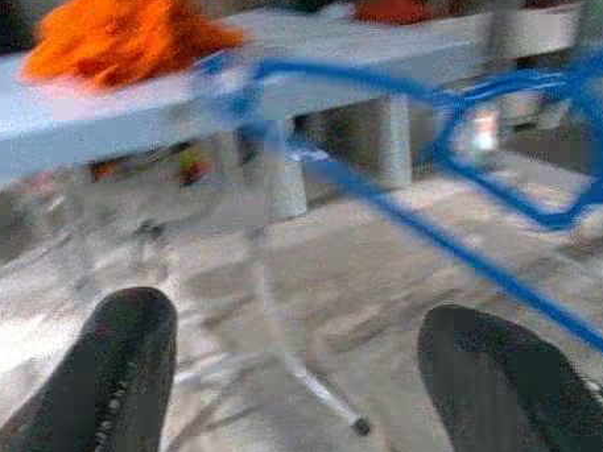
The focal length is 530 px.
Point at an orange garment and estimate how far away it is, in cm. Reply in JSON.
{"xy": [129, 28], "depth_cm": 64.0}
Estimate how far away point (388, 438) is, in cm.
105.4
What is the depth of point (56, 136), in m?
0.531
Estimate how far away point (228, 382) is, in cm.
124.2
